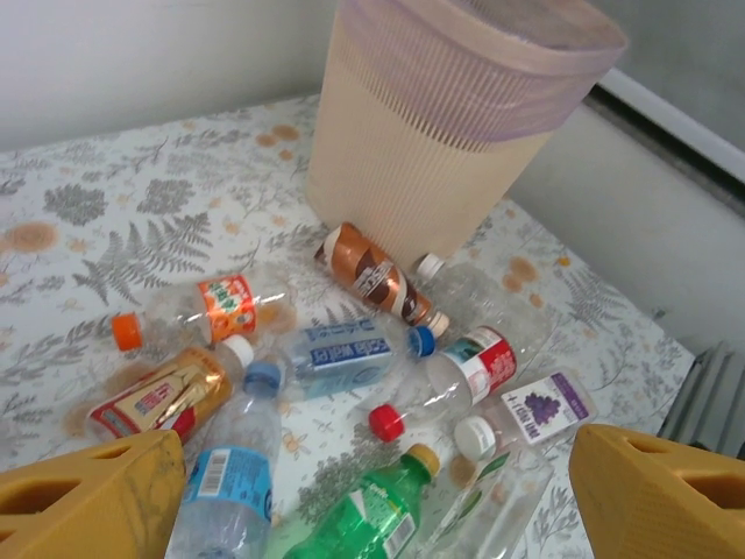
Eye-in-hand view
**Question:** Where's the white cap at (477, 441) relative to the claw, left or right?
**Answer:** right

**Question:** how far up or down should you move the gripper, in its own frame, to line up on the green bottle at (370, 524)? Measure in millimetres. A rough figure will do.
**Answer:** 225 down

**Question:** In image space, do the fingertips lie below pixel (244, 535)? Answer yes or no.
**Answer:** No

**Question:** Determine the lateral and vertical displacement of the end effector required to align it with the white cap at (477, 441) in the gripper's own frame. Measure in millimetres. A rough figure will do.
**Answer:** 96 right and 241 down

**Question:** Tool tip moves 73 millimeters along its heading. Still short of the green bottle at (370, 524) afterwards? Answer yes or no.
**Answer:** Yes

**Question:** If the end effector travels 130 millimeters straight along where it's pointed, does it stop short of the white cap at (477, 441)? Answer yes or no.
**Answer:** Yes

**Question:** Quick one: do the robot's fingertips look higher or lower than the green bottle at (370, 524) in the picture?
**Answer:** Higher

